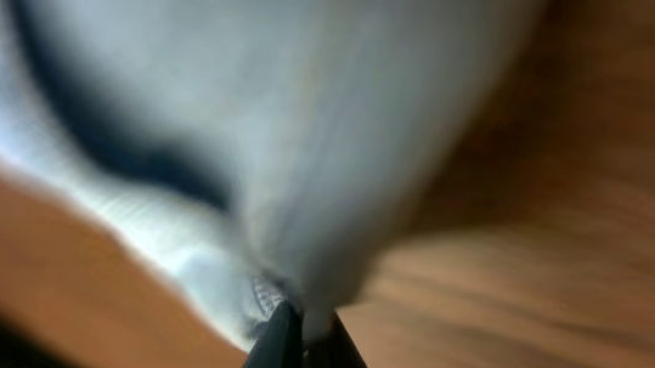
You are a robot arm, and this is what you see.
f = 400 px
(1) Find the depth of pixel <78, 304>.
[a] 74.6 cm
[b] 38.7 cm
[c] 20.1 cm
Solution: [c] 20.1 cm
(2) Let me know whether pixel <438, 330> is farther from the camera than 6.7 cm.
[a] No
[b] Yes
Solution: [b] Yes
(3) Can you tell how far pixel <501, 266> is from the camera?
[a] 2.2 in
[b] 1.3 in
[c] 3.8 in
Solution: [c] 3.8 in
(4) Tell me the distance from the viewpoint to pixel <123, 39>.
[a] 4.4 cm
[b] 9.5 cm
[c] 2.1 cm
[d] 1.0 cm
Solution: [b] 9.5 cm
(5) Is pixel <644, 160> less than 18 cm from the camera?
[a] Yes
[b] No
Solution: [a] Yes
